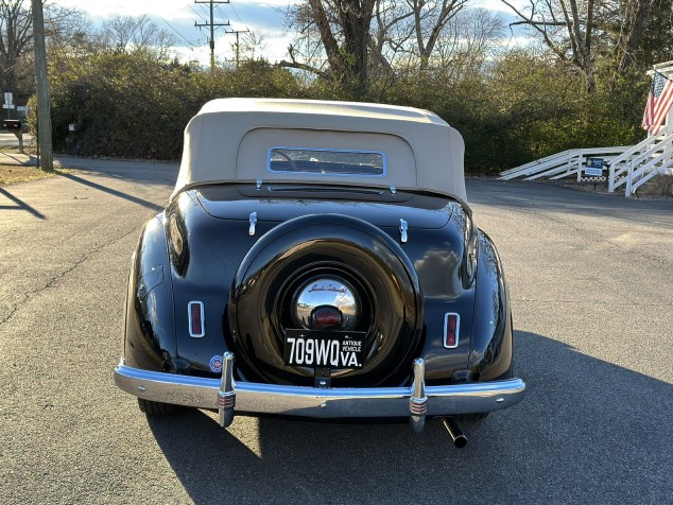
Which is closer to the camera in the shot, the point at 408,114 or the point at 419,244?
the point at 419,244

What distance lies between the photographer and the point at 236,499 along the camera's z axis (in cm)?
287

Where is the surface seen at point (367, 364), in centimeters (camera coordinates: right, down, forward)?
(14, 49, 299)

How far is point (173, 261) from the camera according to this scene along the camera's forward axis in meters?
3.25

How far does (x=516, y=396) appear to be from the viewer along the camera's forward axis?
9.91ft

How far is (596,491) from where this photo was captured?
3037 mm

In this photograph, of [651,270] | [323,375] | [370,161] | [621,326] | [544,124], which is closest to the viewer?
[323,375]

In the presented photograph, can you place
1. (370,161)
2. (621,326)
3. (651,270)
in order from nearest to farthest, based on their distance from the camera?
(370,161), (621,326), (651,270)

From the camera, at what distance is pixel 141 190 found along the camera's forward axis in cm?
1444

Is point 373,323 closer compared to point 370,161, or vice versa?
point 373,323

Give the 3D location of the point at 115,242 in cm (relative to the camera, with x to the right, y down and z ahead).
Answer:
(-272, -12, 841)

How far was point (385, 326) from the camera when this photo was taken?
9.73ft

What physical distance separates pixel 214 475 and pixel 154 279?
3.08 ft

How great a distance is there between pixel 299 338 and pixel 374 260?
46 cm

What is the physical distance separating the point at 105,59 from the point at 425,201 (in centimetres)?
2472

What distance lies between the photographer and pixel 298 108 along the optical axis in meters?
4.51

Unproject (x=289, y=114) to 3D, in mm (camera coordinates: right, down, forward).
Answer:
(-293, -861, 4250)

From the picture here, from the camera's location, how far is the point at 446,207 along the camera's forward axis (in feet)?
12.3

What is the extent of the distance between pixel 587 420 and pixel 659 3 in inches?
1292

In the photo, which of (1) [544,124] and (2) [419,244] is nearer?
(2) [419,244]

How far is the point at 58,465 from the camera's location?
3084mm

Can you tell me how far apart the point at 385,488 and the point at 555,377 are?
6.20 feet

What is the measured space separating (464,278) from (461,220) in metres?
0.44
